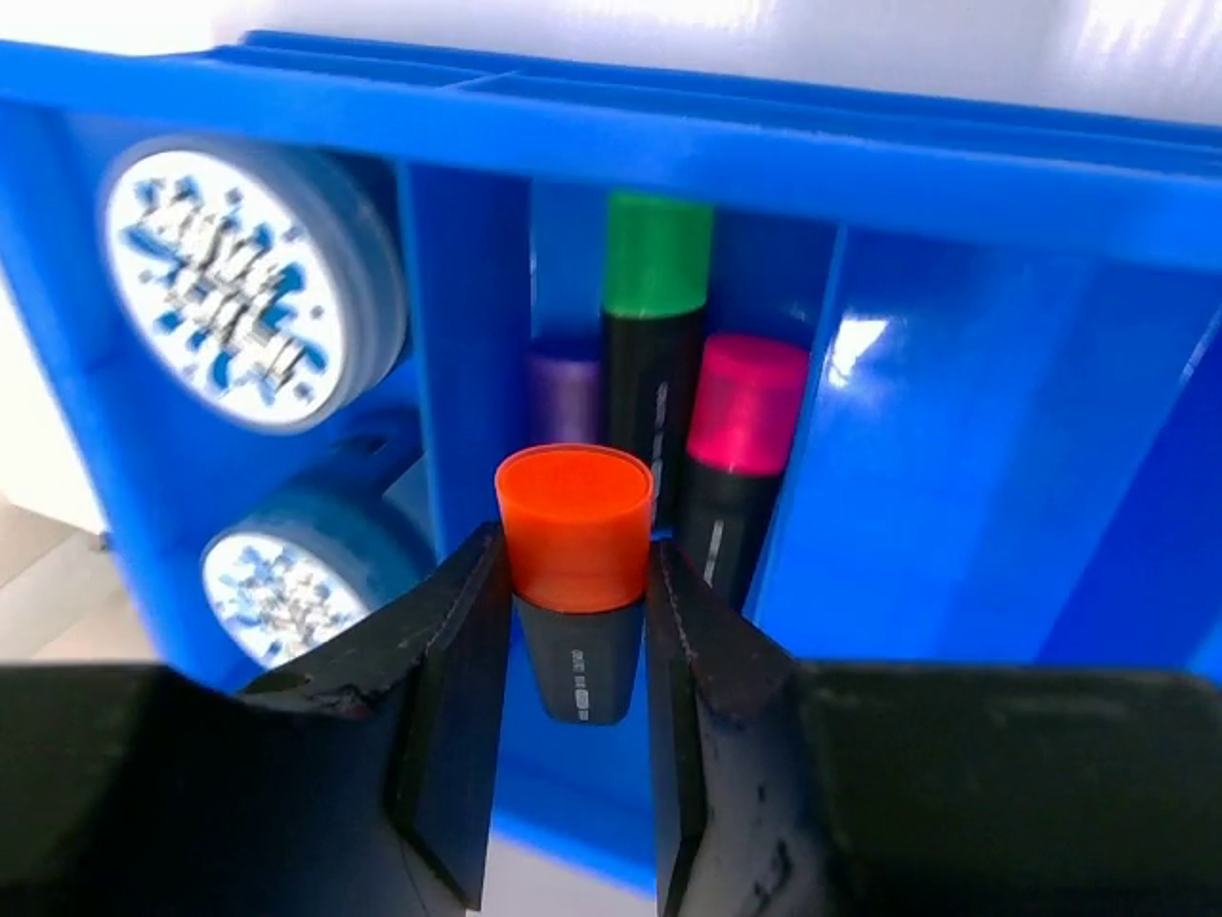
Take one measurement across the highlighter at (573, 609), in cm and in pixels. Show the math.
True size ≈ 5.6 cm
Endpoints: (573, 446), (573, 721)
Apparent size = 721 − 446 = 275 px
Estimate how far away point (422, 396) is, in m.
0.17
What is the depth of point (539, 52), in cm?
18.1
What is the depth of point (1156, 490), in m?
0.17
